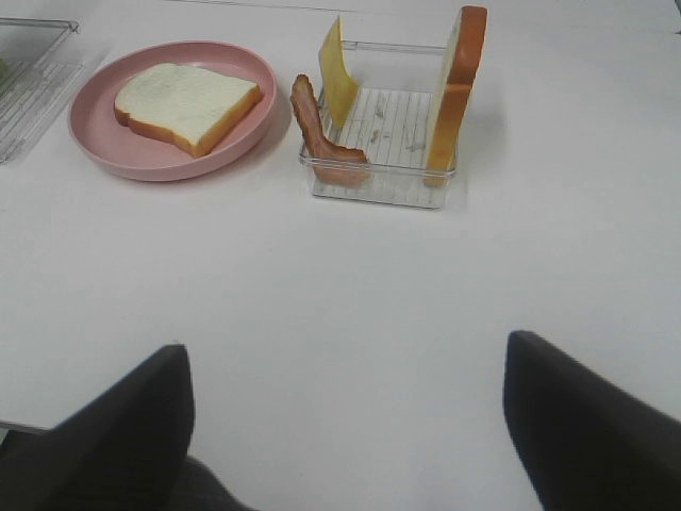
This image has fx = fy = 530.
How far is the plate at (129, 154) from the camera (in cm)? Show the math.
True size ≈ 19.9 cm
Opposite edges: (70, 111), (272, 111)
Apparent size = 272 - 70 = 202 px
Distance from the camera = focal length × true size / apparent size = 530 × 19.9 / 202 = 52.2 cm
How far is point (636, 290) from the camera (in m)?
0.409
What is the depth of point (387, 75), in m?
0.573
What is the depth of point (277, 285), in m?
0.421
